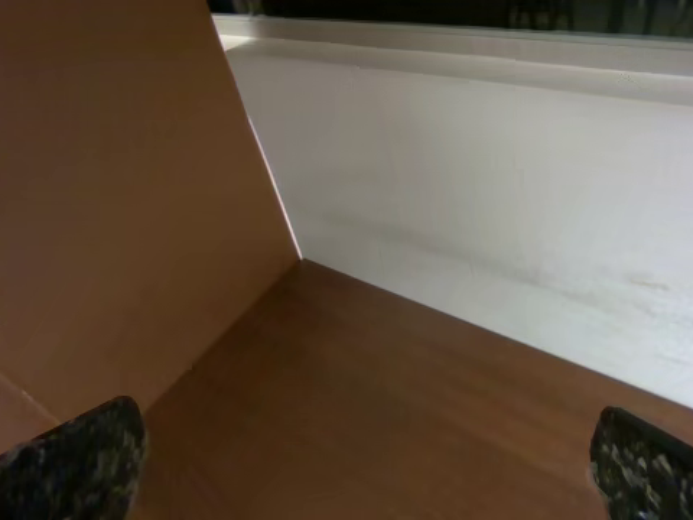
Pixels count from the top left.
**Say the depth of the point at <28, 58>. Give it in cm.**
Roughly 46.5 centimeters.

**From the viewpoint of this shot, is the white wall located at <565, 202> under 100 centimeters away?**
Yes.

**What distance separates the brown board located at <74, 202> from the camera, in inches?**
Roughly 20.9 inches.

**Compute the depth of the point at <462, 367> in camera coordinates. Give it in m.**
Roughly 0.623 meters.

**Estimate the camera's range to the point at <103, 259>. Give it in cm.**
Roughly 57.1 centimeters.

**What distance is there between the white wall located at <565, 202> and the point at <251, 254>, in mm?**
Roughly 479 millimeters.

